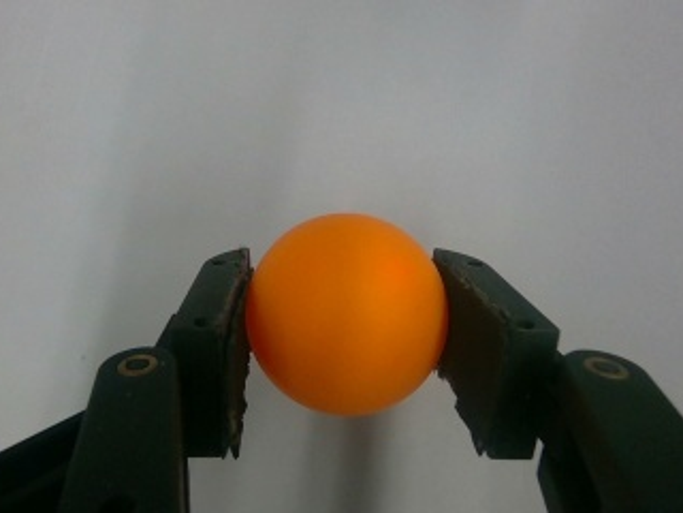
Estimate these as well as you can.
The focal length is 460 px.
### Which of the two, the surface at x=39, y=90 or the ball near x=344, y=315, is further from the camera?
the surface at x=39, y=90

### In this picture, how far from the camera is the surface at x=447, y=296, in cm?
~8.5 centimetres

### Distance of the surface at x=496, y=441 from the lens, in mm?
~70 millimetres

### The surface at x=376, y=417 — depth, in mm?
~144 millimetres

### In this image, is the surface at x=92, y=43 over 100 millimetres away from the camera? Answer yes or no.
yes

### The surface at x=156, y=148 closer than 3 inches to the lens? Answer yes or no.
no

